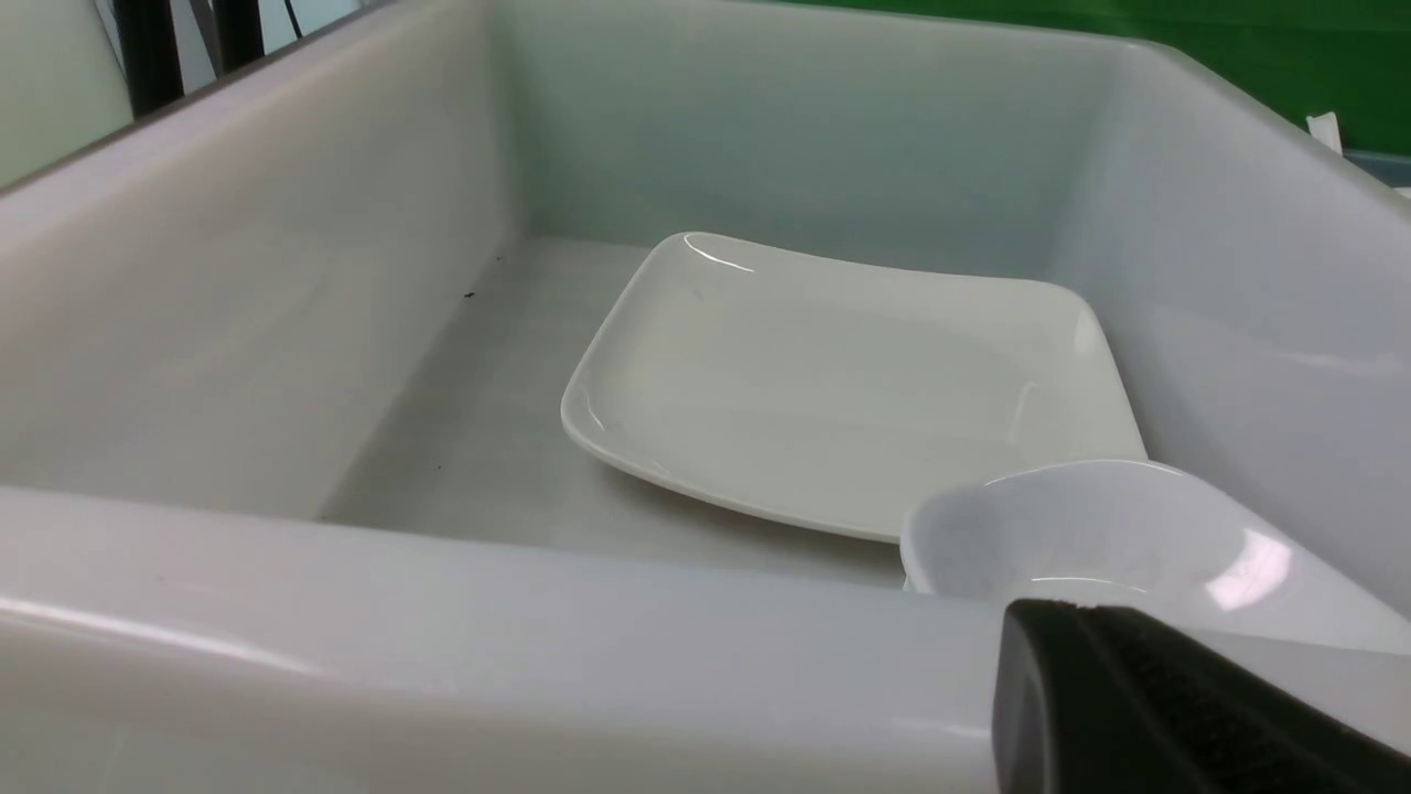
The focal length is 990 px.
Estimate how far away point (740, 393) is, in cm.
46.1
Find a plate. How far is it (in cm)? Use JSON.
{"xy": [810, 387], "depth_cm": 47.1}
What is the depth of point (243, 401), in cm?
32.0
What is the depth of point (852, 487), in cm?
40.4
